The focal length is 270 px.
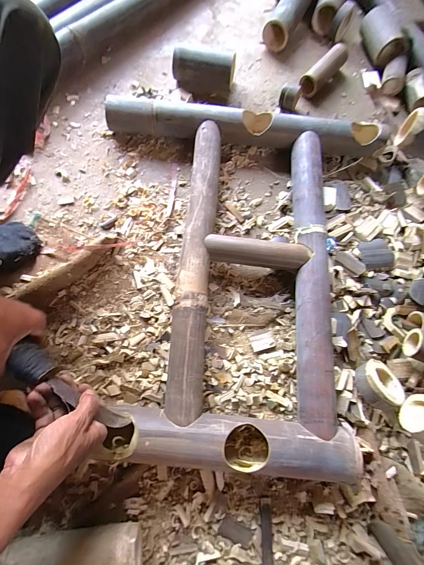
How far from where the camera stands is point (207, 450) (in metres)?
0.39

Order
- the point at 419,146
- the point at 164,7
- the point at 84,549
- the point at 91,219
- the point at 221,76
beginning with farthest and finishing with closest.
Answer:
the point at 164,7
the point at 221,76
the point at 91,219
the point at 419,146
the point at 84,549

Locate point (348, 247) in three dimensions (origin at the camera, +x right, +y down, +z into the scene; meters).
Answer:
(0.287, -0.074, 0.574)

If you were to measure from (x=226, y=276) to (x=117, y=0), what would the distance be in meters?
0.77

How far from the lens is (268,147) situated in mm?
634

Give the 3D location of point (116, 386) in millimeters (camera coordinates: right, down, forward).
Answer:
(-166, 181, 477)

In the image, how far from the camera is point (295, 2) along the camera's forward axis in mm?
674

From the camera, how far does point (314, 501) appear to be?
1.393 feet

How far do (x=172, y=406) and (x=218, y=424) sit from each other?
7.4cm

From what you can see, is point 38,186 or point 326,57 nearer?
point 38,186

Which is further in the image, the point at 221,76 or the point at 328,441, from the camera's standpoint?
the point at 221,76

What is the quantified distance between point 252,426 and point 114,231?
0.45 m

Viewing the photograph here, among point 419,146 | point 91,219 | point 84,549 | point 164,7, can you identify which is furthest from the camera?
point 164,7

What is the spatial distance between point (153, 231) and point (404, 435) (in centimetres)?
58.9

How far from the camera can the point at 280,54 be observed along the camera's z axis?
2.444ft

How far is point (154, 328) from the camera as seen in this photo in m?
0.51

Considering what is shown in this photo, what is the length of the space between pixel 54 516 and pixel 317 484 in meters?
0.41

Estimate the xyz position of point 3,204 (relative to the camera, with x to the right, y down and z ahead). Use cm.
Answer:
(-43.4, -16.2, 56.9)

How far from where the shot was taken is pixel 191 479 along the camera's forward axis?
440mm

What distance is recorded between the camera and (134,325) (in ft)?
1.68

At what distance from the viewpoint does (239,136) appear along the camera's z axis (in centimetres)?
61.3

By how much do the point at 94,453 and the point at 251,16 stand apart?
1139 millimetres
